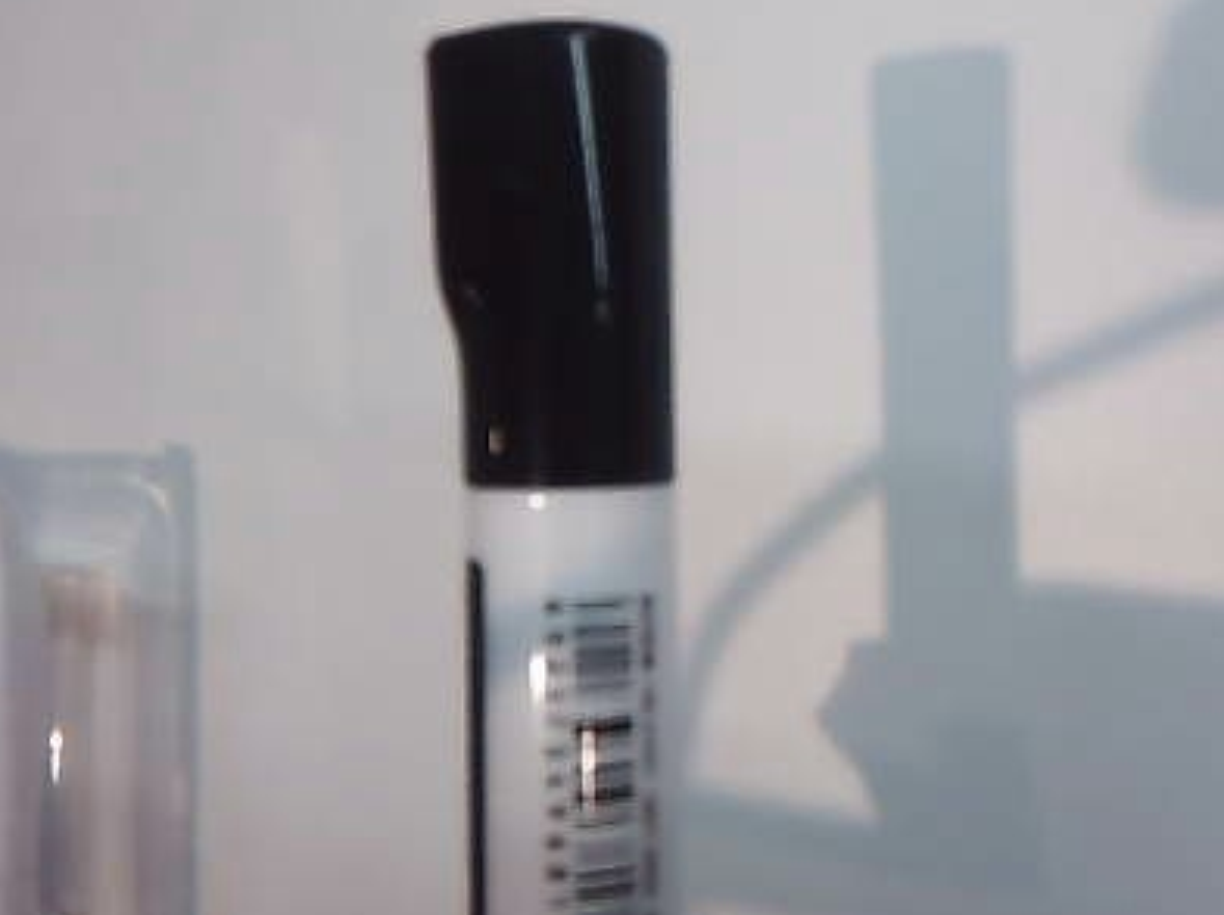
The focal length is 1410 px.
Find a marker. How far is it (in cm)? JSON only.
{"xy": [552, 104], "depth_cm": 8.8}
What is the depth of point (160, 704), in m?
0.210
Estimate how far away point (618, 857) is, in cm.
8.6
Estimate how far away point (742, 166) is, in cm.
17.3
